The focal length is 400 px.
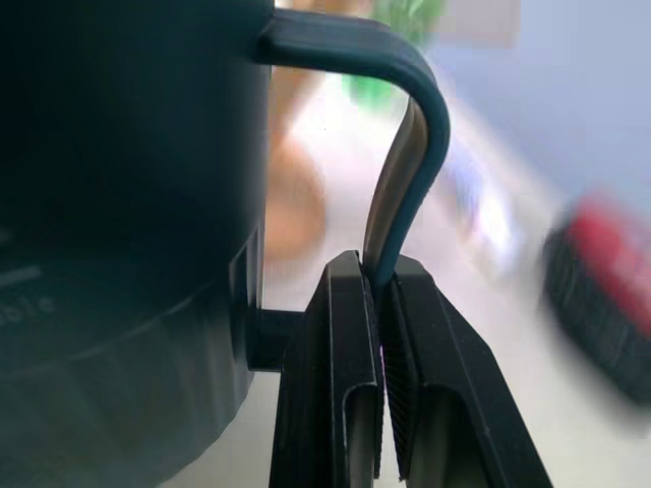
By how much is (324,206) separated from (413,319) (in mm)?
236

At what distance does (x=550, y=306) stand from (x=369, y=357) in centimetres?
31.2

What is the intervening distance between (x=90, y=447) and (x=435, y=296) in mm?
72

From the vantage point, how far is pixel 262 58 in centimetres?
5.7

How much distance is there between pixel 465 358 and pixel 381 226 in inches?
1.03

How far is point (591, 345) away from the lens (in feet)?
0.951

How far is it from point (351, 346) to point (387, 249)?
0.063ft

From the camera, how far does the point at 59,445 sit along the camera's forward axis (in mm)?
73

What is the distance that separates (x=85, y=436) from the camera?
0.074 m

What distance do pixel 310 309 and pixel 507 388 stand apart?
3.3 cm

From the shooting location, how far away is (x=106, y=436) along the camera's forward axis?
76 millimetres

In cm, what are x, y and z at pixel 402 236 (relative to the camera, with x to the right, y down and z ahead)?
(1.4, -0.1, 7.1)

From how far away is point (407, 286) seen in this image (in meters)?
0.072

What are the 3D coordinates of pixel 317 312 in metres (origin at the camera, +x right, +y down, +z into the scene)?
(0.000, 0.012, 0.070)

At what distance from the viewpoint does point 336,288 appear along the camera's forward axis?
7.2 cm

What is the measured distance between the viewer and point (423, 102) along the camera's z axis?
0.059 meters

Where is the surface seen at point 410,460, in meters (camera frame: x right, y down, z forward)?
(0.015, 0.035, 0.065)

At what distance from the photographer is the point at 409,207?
67 millimetres
